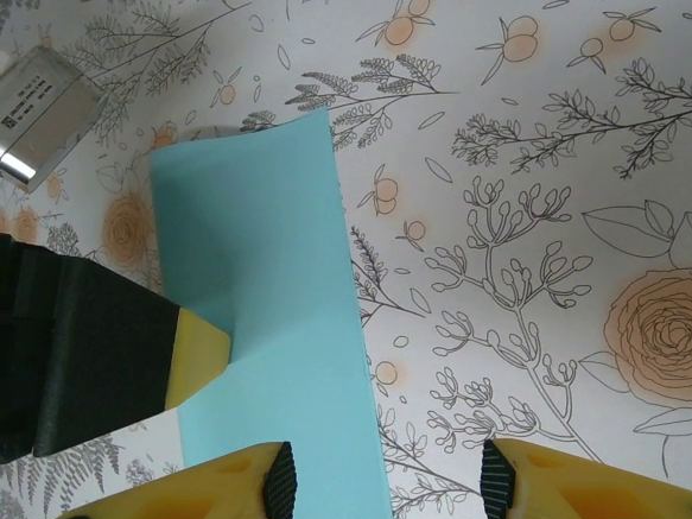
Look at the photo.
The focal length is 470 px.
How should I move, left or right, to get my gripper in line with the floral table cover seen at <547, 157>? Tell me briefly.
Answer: Right, that's it.
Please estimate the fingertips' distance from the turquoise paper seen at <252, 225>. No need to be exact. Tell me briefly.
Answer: Close to 6 inches.
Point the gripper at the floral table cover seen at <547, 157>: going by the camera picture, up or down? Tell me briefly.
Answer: Up, toward the floral table cover seen at <547, 157>.
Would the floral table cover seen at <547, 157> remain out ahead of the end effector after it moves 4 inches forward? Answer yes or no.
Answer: no
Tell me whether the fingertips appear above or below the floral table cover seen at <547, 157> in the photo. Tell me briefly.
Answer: In the photo, the fingertips are below the floral table cover seen at <547, 157>.
